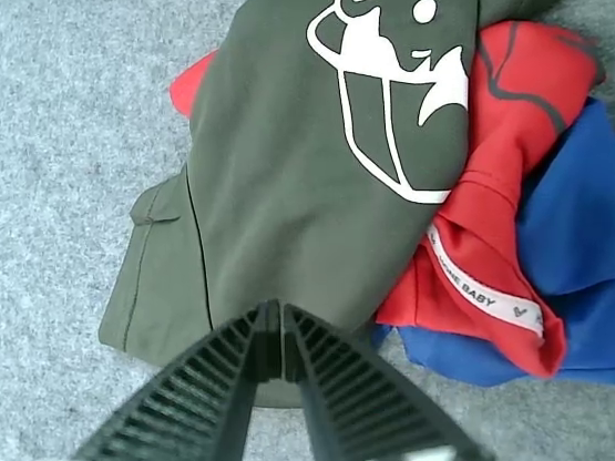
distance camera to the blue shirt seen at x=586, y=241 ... 185 millimetres
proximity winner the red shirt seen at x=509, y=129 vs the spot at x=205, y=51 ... The red shirt seen at x=509, y=129
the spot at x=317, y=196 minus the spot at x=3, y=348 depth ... -115 millimetres
